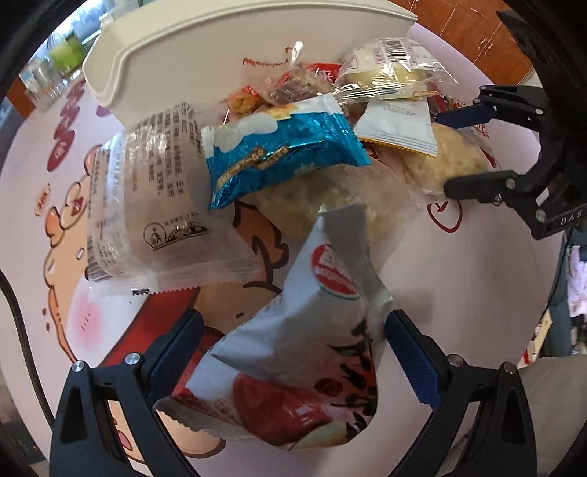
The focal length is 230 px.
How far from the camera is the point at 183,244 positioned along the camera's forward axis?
89 mm

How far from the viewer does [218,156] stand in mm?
89

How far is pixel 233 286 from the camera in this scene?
0.120 m

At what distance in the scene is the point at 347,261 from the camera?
0.228ft

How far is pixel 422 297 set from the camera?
12.7 cm

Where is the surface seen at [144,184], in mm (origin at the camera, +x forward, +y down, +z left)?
(84, -30, 68)

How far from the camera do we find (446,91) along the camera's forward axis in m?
0.198

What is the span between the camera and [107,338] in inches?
4.08

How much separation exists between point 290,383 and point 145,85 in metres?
0.176

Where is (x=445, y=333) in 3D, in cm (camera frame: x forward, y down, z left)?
(12.2, 5.9, -10.6)

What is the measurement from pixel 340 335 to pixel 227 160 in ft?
0.259

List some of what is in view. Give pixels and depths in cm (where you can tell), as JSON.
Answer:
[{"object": "cream plastic bin", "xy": [228, 48]}, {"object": "frosted bun packet", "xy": [158, 205], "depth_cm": 8.3}, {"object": "blue foil packet", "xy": [282, 154], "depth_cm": 8.5}, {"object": "pink cartoon tablecloth", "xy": [458, 278], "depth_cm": 13.2}]

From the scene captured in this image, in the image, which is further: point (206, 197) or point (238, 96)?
point (238, 96)

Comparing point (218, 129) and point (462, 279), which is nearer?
point (218, 129)

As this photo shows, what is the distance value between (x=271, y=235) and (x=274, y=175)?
0.044 m

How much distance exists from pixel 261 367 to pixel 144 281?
73 mm

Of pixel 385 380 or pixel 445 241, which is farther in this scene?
pixel 445 241

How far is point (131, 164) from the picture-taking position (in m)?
0.086
